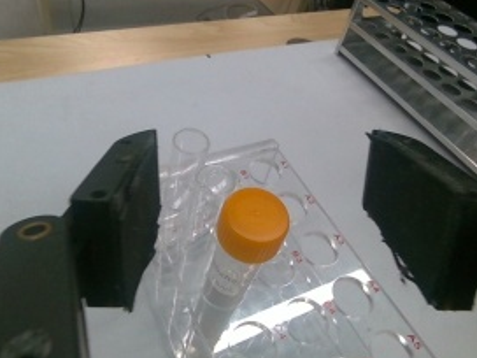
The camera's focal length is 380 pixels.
**Question:** how wide the orange cap is? A rough figure will do. Say it as you would aloud.
**Answer:** Two centimetres

**Question:** Nearer to camera: the metal tube rack at column 400, row 53, or the orange cap?
**Answer:** The orange cap

